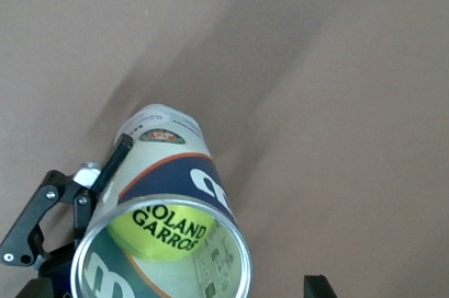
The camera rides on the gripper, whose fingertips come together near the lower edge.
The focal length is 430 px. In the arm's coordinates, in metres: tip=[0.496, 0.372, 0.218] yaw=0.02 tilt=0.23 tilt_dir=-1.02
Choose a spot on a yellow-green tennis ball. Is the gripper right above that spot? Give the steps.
Yellow-green tennis ball: pixel (157, 232)
Spot straight below the gripper: (171, 204)
Error right in the image ≈ -0.007 m
Error up in the image ≈ -0.020 m
Image right, in the arm's axes = (cos(yaw), sin(yaw)) = (cos(0.02), sin(0.02)) = (1.000, 0.020)
Image up, in the arm's axes = (-sin(yaw), cos(yaw)) = (-0.020, 1.000)
Move = error right × image right + error up × image up = -0.007 × (1.000, 0.020) + (-0.020) × (-0.020, 1.000) = (-0.007, -0.020) m
Goal = tip + move = (0.496, 0.372) + (-0.007, -0.020) = (0.489, 0.352) m
Length of the move = √((-0.007)² + (-0.020)²) = 0.021 m
Lined up (within 0.02 m)? 0.021 ≥ 0.02, so no
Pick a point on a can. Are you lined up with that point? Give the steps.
Can: pixel (159, 286)
Spot straight below the gripper: (171, 204)
Error right in the image ≈ -0.008 m
Error up in the image ≈ -0.046 m
Image right, in the arm's axes = (cos(yaw), sin(yaw)) = (cos(0.02), sin(0.02)) = (1.000, 0.020)
Image up, in the arm's axes = (-sin(yaw), cos(yaw)) = (-0.020, 1.000)
Move = error right × image right + error up × image up = -0.008 × (1.000, 0.020) + (-0.046) × (-0.020, 1.000) = (-0.007, -0.046) m
Goal = tip + move = (0.496, 0.372) + (-0.007, -0.046) = (0.489, 0.326) m
Length of the move = √((-0.007)² + (-0.046)²) = 0.047 m
Lined up (within 0.02 m)? 0.047 ≥ 0.02, so no
